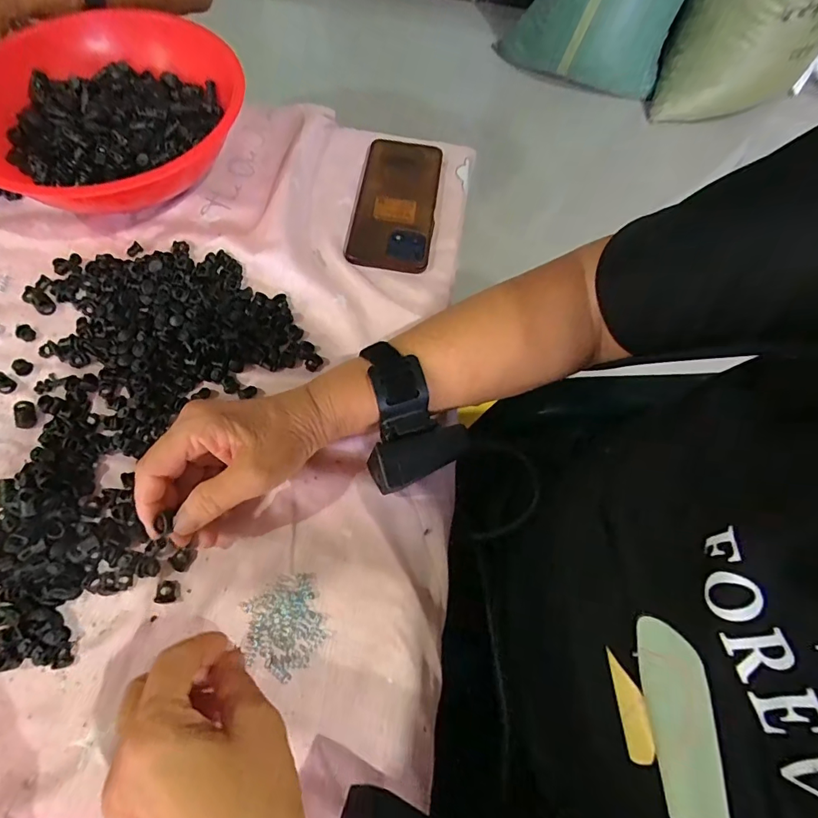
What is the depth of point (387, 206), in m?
0.441
